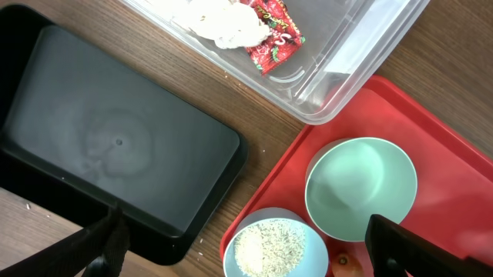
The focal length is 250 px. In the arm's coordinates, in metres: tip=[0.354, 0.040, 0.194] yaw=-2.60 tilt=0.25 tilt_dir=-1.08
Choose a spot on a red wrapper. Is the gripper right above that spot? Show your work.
Red wrapper: pixel (280, 46)
Spot straight below the gripper: (244, 132)
Offset right in the picture: about 0.036 m
Offset up in the picture: about 0.093 m
Picture right, in the arm's axes = (cos(yaw), sin(yaw)) = (cos(-2.60), sin(-2.60)) = (-0.857, -0.516)
Picture up, in the arm's axes = (-sin(yaw), cos(yaw)) = (0.516, -0.857)
Move = offset right * picture right + offset up * picture up = 0.036 * (-0.857, -0.516) + 0.093 * (0.516, -0.857) = (0.017, -0.098) m
Goal = tip + move = (0.354, 0.040) + (0.017, -0.098) = (0.371, -0.058) m
Distance to move = sqrt(0.017^2 + (-0.098)^2) = 0.099 m
Lined up (within 0.02 m)? 0.099 >= 0.02, so no
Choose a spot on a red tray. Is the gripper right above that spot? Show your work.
Red tray: pixel (449, 218)
Spot straight below the gripper: (244, 132)
Offset right in the picture: about 0.270 m
Offset up in the picture: about -0.115 m
Picture right, in the arm's axes = (cos(yaw), sin(yaw)) = (cos(-2.60), sin(-2.60)) = (-0.857, -0.516)
Picture up, in the arm's axes = (-sin(yaw), cos(yaw)) = (0.516, -0.857)
Move = offset right * picture right + offset up * picture up = 0.270 * (-0.857, -0.516) + (-0.115) * (0.516, -0.857) = (-0.291, -0.041) m
Goal = tip + move = (0.354, 0.040) + (-0.291, -0.041) = (0.063, -0.001) m
Distance to move = sqrt((-0.291)^2 + (-0.041)^2) = 0.294 m
Lined up (within 0.02 m)? 0.294 >= 0.02, so no
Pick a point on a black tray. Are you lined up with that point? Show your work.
Black tray: pixel (108, 145)
Spot straight below the gripper: (244, 132)
Offset right in the picture: about -0.161 m
Offset up in the picture: about -0.016 m
Picture right, in the arm's axes = (cos(yaw), sin(yaw)) = (cos(-2.60), sin(-2.60)) = (-0.857, -0.516)
Picture up, in the arm's axes = (-sin(yaw), cos(yaw)) = (0.516, -0.857)
Move = offset right * picture right + offset up * picture up = -0.161 * (-0.857, -0.516) + (-0.016) * (0.516, -0.857) = (0.130, 0.097) m
Goal = tip + move = (0.354, 0.040) + (0.130, 0.097) = (0.484, 0.137) m
Distance to move = sqrt(0.130^2 + 0.097^2) = 0.162 m
Lined up (within 0.02 m)? 0.162 >= 0.02, so no
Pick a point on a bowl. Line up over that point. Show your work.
Bowl: pixel (362, 179)
Spot straight below the gripper: (244, 132)
Offset right in the picture: about 0.147 m
Offset up in the picture: about -0.060 m
Picture right, in the arm's axes = (cos(yaw), sin(yaw)) = (cos(-2.60), sin(-2.60)) = (-0.857, -0.516)
Picture up, in the arm's axes = (-sin(yaw), cos(yaw)) = (0.516, -0.857)
Move = offset right * picture right + offset up * picture up = 0.147 * (-0.857, -0.516) + (-0.060) * (0.516, -0.857) = (-0.157, -0.024) m
Goal = tip + move = (0.354, 0.040) + (-0.157, -0.024) = (0.197, 0.016) m
Distance to move = sqrt((-0.157)^2 + (-0.024)^2) = 0.159 m
Lined up to begin with (within 0.02 m)? 0.159 >= 0.02, so no
